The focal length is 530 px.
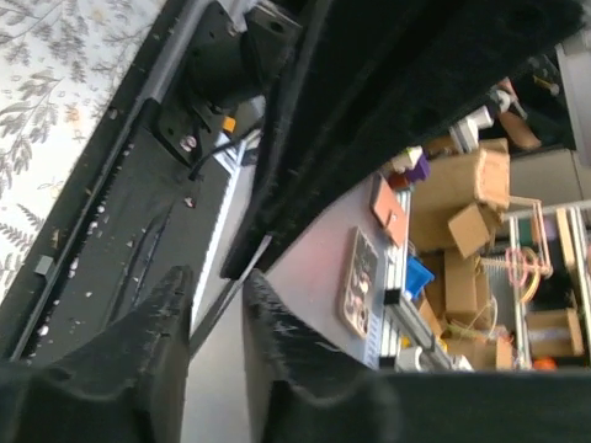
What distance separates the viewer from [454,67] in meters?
0.128

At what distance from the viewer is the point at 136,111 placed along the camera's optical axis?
0.435 metres

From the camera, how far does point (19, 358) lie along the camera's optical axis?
309mm

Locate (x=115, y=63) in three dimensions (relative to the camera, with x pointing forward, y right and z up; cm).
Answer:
(42.0, -15.0, 13.1)

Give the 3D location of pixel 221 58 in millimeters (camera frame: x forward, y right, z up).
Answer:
(480, -69, 150)

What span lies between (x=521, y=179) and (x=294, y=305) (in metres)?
4.472

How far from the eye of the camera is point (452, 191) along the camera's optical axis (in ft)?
11.206

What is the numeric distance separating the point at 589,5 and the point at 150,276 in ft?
1.175

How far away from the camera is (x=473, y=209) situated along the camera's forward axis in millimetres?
3368

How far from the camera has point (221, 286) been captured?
1.602 feet

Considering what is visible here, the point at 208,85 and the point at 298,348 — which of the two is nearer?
the point at 298,348

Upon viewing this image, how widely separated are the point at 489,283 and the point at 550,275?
1.668 ft

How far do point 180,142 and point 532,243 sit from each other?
4.299m

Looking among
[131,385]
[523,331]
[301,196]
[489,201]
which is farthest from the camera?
[523,331]

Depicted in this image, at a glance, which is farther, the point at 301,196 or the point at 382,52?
the point at 301,196

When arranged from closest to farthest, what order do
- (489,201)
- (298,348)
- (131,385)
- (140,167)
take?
(131,385)
(298,348)
(140,167)
(489,201)

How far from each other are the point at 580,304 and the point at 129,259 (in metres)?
4.179

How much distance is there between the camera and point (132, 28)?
445 millimetres

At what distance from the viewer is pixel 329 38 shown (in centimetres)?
13.1

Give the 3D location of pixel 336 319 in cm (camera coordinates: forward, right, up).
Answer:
(68.4, 4.9, -12.3)

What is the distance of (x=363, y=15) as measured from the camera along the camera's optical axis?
0.125m

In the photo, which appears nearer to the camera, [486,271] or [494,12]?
[494,12]

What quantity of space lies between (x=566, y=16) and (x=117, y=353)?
0.108 m
